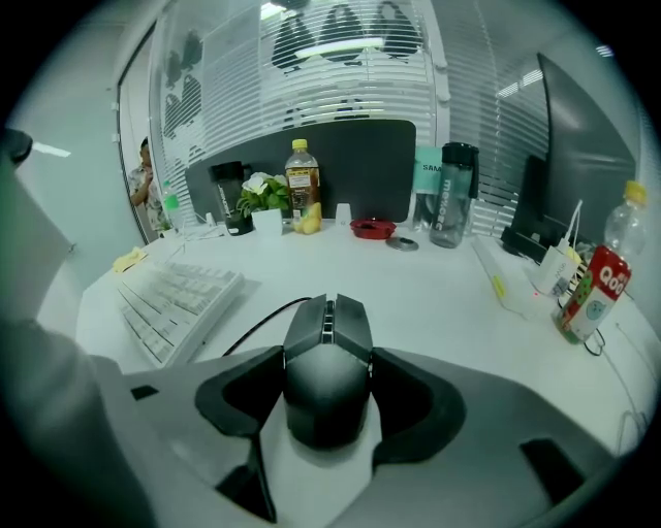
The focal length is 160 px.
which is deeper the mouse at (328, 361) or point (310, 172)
Point (310, 172).
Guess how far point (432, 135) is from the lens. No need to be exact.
25 centimeters.
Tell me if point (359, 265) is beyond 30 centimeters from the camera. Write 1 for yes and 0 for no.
0
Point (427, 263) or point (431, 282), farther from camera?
Point (427, 263).
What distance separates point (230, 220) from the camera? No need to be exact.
36 centimeters.
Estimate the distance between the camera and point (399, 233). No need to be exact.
33 centimeters.
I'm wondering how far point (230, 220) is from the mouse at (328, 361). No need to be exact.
42 centimeters.
